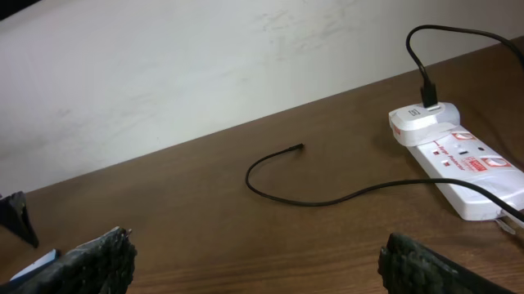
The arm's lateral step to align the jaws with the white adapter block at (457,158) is 21.2 centimeters to the right.
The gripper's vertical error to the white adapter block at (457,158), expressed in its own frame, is 5.9 centimeters down.
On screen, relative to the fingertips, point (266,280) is lower.
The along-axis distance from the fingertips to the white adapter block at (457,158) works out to 18.3 centimeters.
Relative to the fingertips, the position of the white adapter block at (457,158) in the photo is higher.
